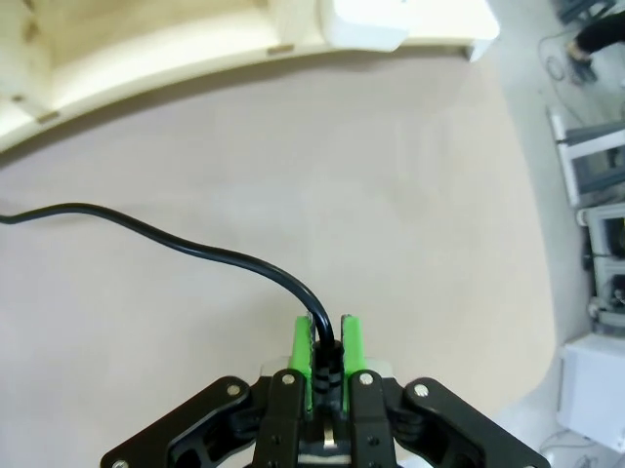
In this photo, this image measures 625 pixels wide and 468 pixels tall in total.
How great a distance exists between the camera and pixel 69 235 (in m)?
0.266

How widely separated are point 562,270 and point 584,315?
32.7 centimetres

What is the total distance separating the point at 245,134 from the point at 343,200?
0.343 feet

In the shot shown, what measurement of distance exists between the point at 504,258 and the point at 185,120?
0.348m

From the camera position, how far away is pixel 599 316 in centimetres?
138.9

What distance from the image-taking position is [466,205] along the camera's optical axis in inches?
13.26

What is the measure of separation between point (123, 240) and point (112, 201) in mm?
36

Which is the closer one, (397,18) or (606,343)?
(397,18)

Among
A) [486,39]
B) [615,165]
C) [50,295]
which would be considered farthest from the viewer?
[615,165]

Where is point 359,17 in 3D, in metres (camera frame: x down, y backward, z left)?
(-0.167, -0.224, -0.034)

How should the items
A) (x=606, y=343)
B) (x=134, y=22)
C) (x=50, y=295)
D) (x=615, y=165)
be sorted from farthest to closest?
(x=615, y=165), (x=606, y=343), (x=50, y=295), (x=134, y=22)

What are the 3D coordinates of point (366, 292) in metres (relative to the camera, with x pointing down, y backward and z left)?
(0.045, -0.315, -0.048)

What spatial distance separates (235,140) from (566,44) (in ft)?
7.881

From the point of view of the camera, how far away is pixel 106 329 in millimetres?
271

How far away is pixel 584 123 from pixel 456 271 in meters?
1.992

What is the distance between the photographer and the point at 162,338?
0.281 meters

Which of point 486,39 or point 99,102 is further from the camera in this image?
point 486,39

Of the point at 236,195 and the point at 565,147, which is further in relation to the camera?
the point at 565,147

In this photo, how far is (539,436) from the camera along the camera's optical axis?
1404 millimetres

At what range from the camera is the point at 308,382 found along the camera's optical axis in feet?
0.347

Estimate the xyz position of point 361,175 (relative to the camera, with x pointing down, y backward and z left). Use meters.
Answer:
(-0.062, -0.316, -0.044)

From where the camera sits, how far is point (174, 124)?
11.27 inches

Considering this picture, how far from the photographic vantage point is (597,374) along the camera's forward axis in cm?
119.2
